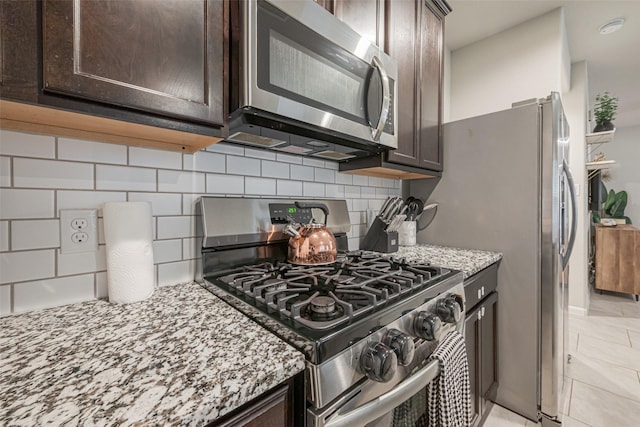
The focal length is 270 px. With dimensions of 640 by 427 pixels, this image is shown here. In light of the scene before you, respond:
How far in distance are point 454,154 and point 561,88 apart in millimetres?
1429

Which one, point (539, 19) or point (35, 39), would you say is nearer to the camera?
point (35, 39)

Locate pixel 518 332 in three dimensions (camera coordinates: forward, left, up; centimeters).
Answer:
(151, -110, -66)

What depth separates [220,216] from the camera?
3.39 feet

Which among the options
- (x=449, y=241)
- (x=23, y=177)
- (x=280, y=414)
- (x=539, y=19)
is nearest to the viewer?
(x=280, y=414)

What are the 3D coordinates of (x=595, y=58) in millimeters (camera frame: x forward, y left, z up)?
(2924, -2952, 1661)

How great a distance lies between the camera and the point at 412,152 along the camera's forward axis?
5.05 ft

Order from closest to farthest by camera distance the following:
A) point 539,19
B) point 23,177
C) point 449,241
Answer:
1. point 23,177
2. point 449,241
3. point 539,19

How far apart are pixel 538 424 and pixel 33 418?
6.87 ft

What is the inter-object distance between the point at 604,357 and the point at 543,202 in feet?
5.68

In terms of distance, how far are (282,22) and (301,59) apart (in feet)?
0.37

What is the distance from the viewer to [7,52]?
51 cm

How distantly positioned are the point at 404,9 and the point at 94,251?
1758 mm

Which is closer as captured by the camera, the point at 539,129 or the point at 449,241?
the point at 539,129

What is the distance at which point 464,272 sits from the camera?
118cm

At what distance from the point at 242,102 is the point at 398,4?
3.80ft

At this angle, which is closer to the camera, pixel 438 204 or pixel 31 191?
pixel 31 191

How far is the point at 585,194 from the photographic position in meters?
2.88

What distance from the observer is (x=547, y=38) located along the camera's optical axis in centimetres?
215

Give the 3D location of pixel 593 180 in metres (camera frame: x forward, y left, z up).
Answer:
(3.55, -3.56, 0.43)

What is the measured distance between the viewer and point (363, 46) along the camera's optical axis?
1084mm

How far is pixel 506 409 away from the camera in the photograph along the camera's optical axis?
1.57 meters

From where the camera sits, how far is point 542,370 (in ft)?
4.74
